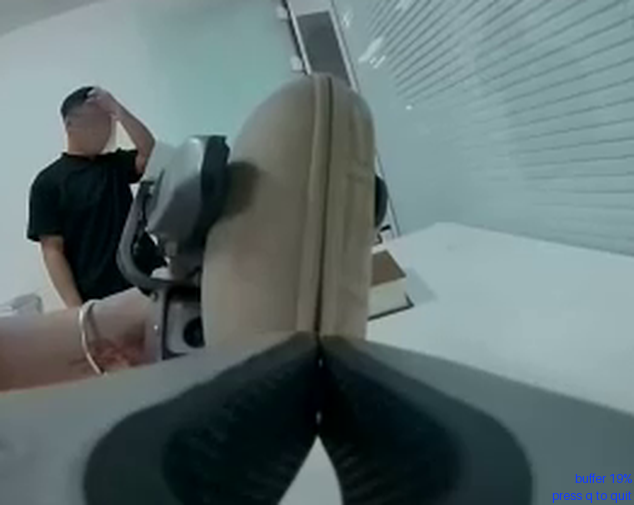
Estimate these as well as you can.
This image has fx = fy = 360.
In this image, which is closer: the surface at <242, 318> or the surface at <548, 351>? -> Going with the surface at <242, 318>.
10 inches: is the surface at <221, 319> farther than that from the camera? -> no
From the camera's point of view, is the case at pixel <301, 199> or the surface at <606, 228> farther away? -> I think the surface at <606, 228>.
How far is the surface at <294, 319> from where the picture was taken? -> Somewhere near 5.1 inches.
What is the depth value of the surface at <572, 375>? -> Depth: 11.4 inches.
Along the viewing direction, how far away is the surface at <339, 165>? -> About 5.4 inches from the camera.
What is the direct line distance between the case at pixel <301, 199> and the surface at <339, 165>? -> 0.8 inches or so.
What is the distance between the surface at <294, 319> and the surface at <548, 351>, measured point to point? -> Estimated: 12.6 inches.
